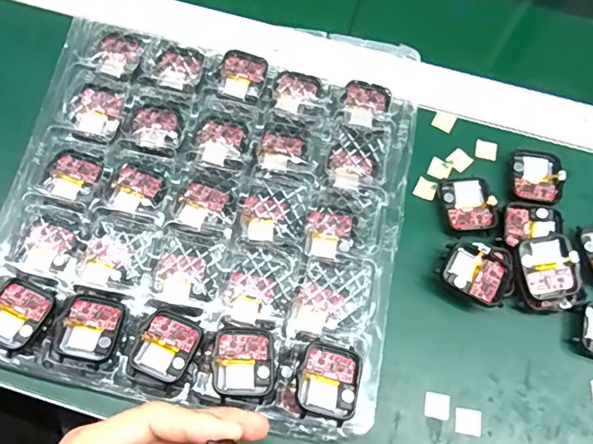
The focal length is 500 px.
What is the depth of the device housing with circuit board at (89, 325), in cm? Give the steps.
Edges: (99, 297), (79, 360)
Physical size ≈ 4.3 cm
Apparent size = √((99 - 79)² + (360 - 297)²) = 66 px
Depth = focal length · physical size / apparent size = 500 · 4.3 / 66 = 32.6 cm
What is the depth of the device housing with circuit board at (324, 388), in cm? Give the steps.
Edges: (327, 344), (327, 419)
Physical size ≈ 4.6 cm
Apparent size = 419 - 344 = 75 px
Depth = focal length · physical size / apparent size = 500 · 4.6 / 75 = 30.7 cm
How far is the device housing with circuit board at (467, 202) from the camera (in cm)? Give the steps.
Edges: (439, 203), (497, 203)
Physical size ≈ 4.3 cm
Apparent size = 497 - 439 = 58 px
Depth = focal length · physical size / apparent size = 500 · 4.3 / 58 = 37.1 cm
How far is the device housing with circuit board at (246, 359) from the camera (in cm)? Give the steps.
Edges: (243, 329), (243, 400)
Physical size ≈ 4.5 cm
Apparent size = 400 - 329 = 71 px
Depth = focal length · physical size / apparent size = 500 · 4.5 / 71 = 31.7 cm
